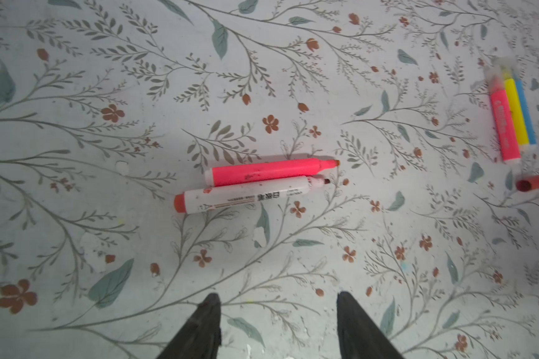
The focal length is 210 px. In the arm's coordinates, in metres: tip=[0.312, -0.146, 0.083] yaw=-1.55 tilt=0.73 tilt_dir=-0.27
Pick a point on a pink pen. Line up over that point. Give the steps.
Pink pen: at (227, 175)
Where the gripper would land: (254, 275)
Offset right in the picture ≈ -0.025 m
Offset up in the picture ≈ 0.074 m
Picture right, in the arm's axes = (cos(yaw), sin(yaw)) = (cos(-1.55), sin(-1.55)) = (0.021, -1.000)
Picture up, in the arm's axes = (-sin(yaw), cos(yaw)) = (1.000, 0.021)
Move = offset right × picture right + offset up × picture up = -0.025 × (0.021, -1.000) + 0.074 × (1.000, 0.021) = (0.073, 0.027) m
Target = tip + move = (0.312, -0.146) + (0.073, 0.027) = (0.385, -0.119) m
Length of the move = √(0.073² + 0.027²) = 0.078 m
Lined up to begin with (within 0.02 m)? 0.078 ≥ 0.02, so no
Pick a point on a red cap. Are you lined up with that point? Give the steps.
Red cap: at (179, 198)
Where the gripper would land: (254, 275)
Offset right in the picture ≈ -0.059 m
Offset up in the picture ≈ 0.054 m
Picture right, in the arm's axes = (cos(yaw), sin(yaw)) = (cos(-1.55), sin(-1.55)) = (0.021, -1.000)
Picture up, in the arm's axes = (-sin(yaw), cos(yaw)) = (1.000, 0.021)
Move = offset right × picture right + offset up × picture up = -0.059 × (0.021, -1.000) + 0.054 × (1.000, 0.021) = (0.053, 0.060) m
Target = tip + move = (0.312, -0.146) + (0.053, 0.060) = (0.365, -0.086) m
Length of the move = √(0.053² + 0.060²) = 0.080 m
Lined up (within 0.02 m)? 0.080 ≥ 0.02, so no
